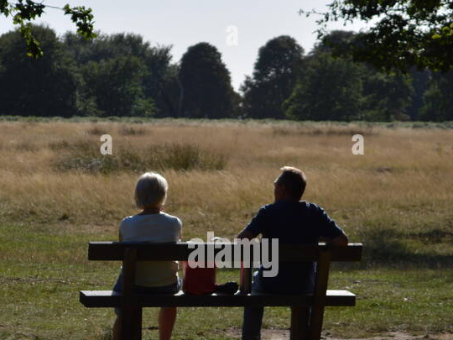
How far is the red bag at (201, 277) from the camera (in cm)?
940.6
